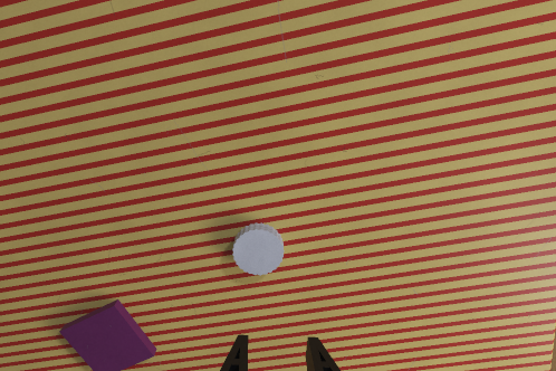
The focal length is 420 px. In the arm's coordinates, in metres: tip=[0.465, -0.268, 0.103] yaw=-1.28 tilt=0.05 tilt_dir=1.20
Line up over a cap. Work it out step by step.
Cap: pixel (258, 249)
Where the gripper would land: (274, 227)
Error right in the picture ≈ -0.010 m
Error up in the picture ≈ -0.013 m
Picture right, in the arm's axes = (cos(yaw), sin(yaw)) = (cos(-1.28), sin(-1.28)) = (0.287, -0.958)
Picture up, in the arm's axes = (-sin(yaw), cos(yaw)) = (0.958, 0.287)
Move = error right × picture right + error up × picture up = -0.010 × (0.287, -0.958) + (-0.013) × (0.958, 0.287) = (-0.015, 0.006) m
New position = tip + move = (0.465, -0.268) + (-0.015, 0.006) = (0.450, -0.262) m
Length of the move = √((-0.015)² + 0.006²) = 0.016 m
Lined up before the move (within 0.02 m)? 0.016 < 0.02, so yes
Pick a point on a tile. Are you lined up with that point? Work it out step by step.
Tile: pixel (108, 340)
Where the gripper would land: (274, 227)
Error right in the picture ≈ -0.124 m
Error up in the picture ≈ -0.098 m
Picture right, in the arm's axes = (cos(yaw), sin(yaw)) = (cos(-1.28), sin(-1.28)) = (0.287, -0.958)
Picture up, in the arm's axes = (-sin(yaw), cos(yaw)) = (0.958, 0.287)
Move = error right × picture right + error up × picture up = -0.124 × (0.287, -0.958) + (-0.098) × (0.958, 0.287) = (-0.129, 0.091) m
New position = tip + move = (0.465, -0.268) + (-0.129, 0.091) = (0.336, -0.177) m
Length of the move = √((-0.129)² + 0.091²) = 0.158 m
Lined up (within 0.02 m)? 0.158 ≥ 0.02, so no
